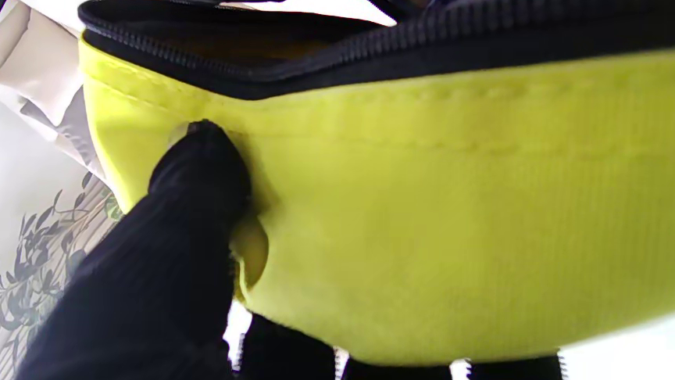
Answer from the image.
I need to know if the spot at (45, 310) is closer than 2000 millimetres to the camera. yes
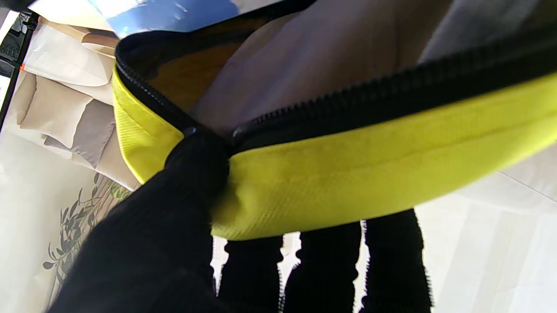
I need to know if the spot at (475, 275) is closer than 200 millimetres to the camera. no
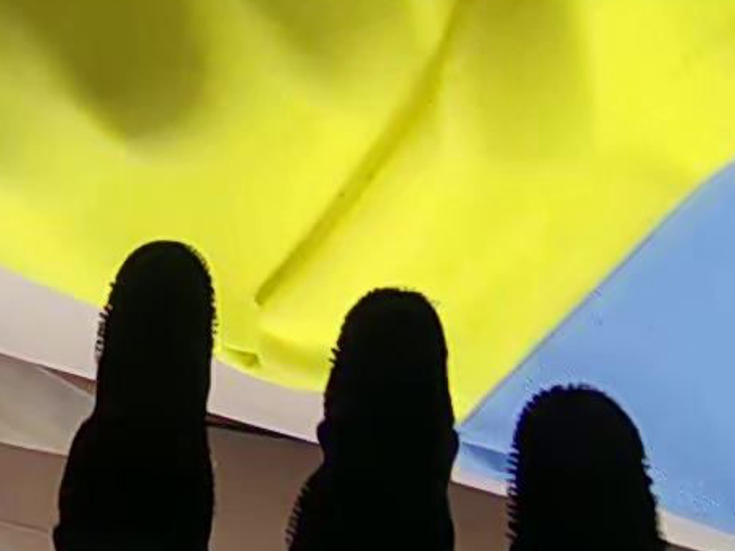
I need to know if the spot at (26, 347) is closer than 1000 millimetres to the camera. yes
